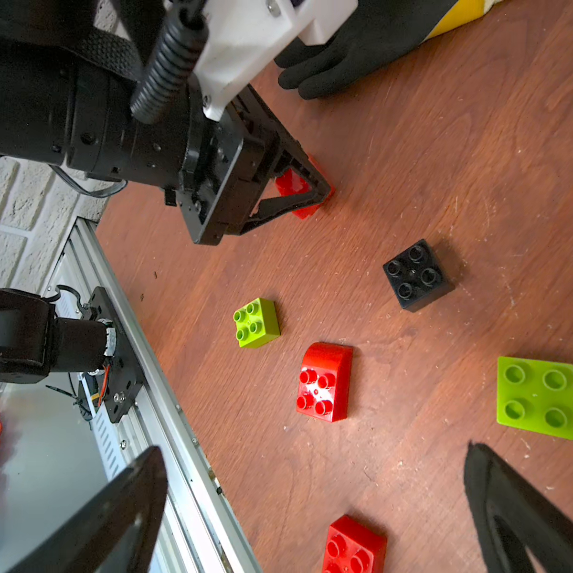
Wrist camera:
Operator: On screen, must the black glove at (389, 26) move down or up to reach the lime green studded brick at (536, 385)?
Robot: Down.
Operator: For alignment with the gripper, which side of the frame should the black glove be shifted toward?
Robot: Left.
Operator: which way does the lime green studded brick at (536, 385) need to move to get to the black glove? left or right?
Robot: Left.
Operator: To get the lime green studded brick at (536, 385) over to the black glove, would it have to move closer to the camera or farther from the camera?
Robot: Farther.
